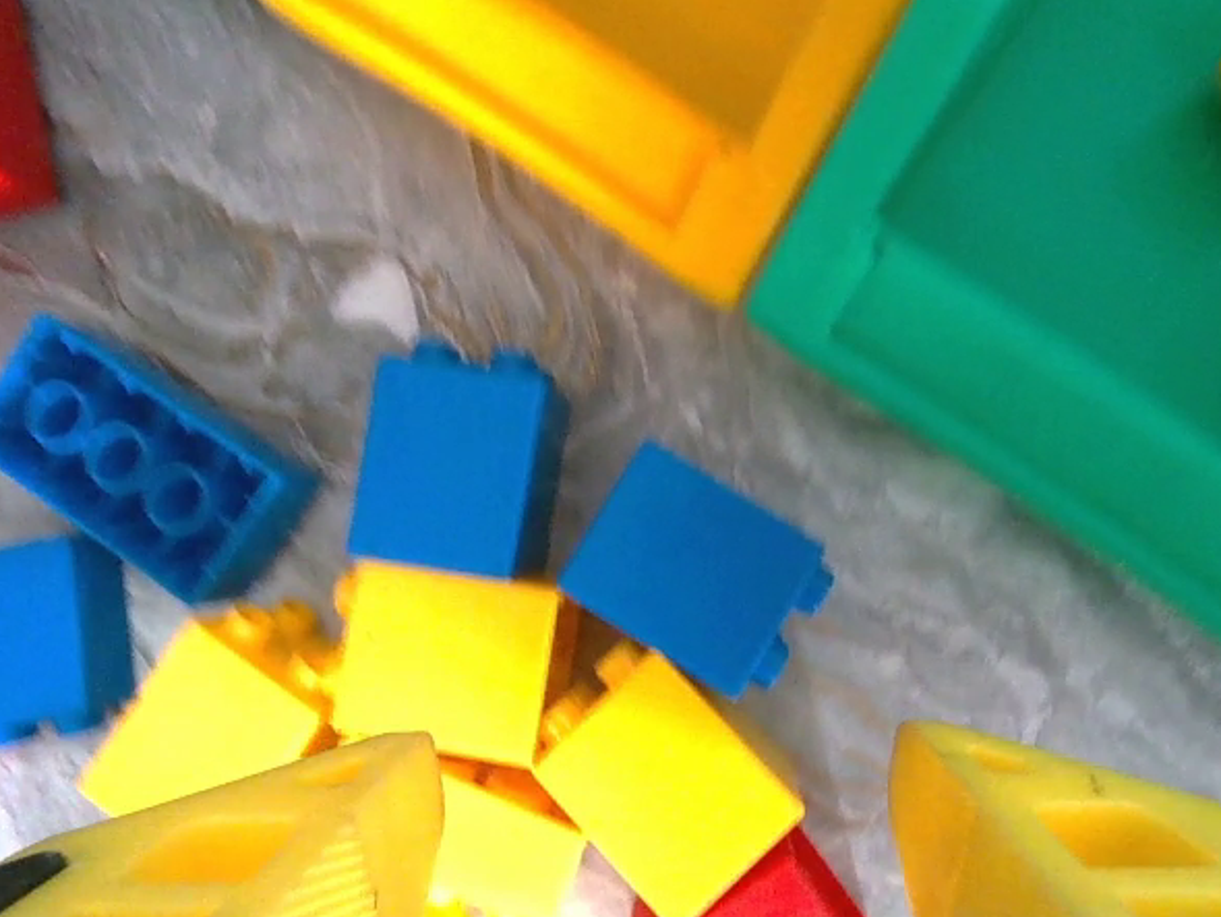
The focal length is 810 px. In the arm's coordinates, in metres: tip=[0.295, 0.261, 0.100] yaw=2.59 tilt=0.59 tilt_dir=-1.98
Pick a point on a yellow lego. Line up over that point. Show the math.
Yellow lego: pixel (686, 800)
Going straight down, the gripper lands at: (694, 699)
Gap right in the image ≈ -0.002 m
Gap up in the image ≈ -0.018 m
Image right, in the arm's axes = (cos(yaw), sin(yaw)) = (cos(2.59), sin(2.59)) = (-0.852, 0.524)
Image up, in the arm's axes = (-sin(yaw), cos(yaw)) = (-0.524, -0.852)
Move = gap right · image right + gap up · image up = -0.002 · (-0.852, 0.524) + (-0.018) · (-0.524, -0.852) = (0.011, 0.014) m
Target = tip + move = (0.295, 0.261) + (0.011, 0.014) = (0.306, 0.275) m
Length of the move = √(0.011² + 0.014²) = 0.018 m
Lined up before the move (within 0.02 m)? 0.018 < 0.02, so yes
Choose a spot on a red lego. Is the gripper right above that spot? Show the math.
Red lego: pixel (791, 909)
Going straight down, the gripper lands at: (694, 699)
Gap right in the image ≈ 0.016 m
Gap up in the image ≈ -0.038 m
Image right, in the arm's axes = (cos(yaw), sin(yaw)) = (cos(2.59), sin(2.59)) = (-0.852, 0.524)
Image up, in the arm's axes = (-sin(yaw), cos(yaw)) = (-0.524, -0.852)
Move = gap right · image right + gap up · image up = 0.016 · (-0.852, 0.524) + (-0.038) · (-0.524, -0.852) = (0.006, 0.041) m
Target = tip + move = (0.295, 0.261) + (0.006, 0.041) = (0.301, 0.302) m
Length of the move = √(0.006² + 0.041²) = 0.041 m
Lined up (within 0.02 m)? 0.041 ≥ 0.02, so no
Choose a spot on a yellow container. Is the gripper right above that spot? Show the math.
Yellow container: pixel (671, 96)
Going straight down, the gripper lands at: (694, 699)
Gap right in the image ≈ 0.001 m
Gap up in the image ≈ 0.102 m
Image right, in the arm's axes = (cos(yaw), sin(yaw)) = (cos(2.59), sin(2.59)) = (-0.852, 0.524)
Image up, in the arm's axes = (-sin(yaw), cos(yaw)) = (-0.524, -0.852)
Move = gap right · image right + gap up · image up = 0.001 · (-0.852, 0.524) + 0.102 · (-0.524, -0.852) = (-0.054, -0.086) m
Target = tip + move = (0.295, 0.261) + (-0.054, -0.086) = (0.241, 0.175) m
Length of the move = √((-0.054)² + (-0.086)²) = 0.102 m
Lined up (within 0.02 m)? 0.102 ≥ 0.02, so no
